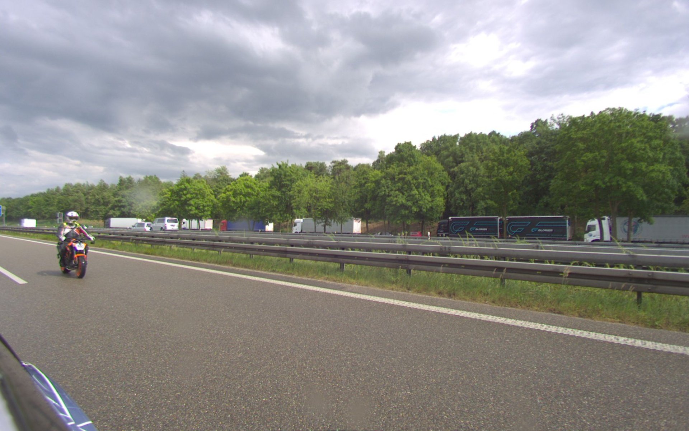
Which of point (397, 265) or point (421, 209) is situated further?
point (421, 209)

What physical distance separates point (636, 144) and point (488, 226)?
26433 millimetres

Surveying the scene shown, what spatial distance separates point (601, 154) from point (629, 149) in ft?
5.86

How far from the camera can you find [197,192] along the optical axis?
74.0 m

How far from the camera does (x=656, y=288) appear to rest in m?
5.06

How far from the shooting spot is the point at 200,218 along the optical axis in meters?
78.2

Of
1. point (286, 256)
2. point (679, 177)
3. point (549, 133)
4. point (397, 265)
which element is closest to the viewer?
point (397, 265)

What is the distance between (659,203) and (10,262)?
139 feet

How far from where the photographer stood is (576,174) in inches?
1450

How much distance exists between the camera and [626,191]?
28.8 metres

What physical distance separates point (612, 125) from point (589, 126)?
380cm

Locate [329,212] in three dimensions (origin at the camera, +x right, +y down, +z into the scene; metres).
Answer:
(-1.46, -0.35, 56.84)

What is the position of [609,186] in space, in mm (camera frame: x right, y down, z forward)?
(22695, -2232, 30062)

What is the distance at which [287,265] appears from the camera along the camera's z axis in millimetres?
9890

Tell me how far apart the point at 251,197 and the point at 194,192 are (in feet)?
55.2

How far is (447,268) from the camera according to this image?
23.2 feet

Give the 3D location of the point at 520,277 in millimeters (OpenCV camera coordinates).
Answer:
(3141, 1057, 6198)

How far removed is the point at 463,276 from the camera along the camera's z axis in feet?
26.7

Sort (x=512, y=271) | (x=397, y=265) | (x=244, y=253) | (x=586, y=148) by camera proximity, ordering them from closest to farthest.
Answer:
(x=512, y=271)
(x=397, y=265)
(x=244, y=253)
(x=586, y=148)

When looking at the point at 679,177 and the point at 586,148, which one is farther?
the point at 586,148

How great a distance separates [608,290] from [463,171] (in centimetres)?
5843

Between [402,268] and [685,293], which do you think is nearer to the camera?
[685,293]

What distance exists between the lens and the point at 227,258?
11757 millimetres
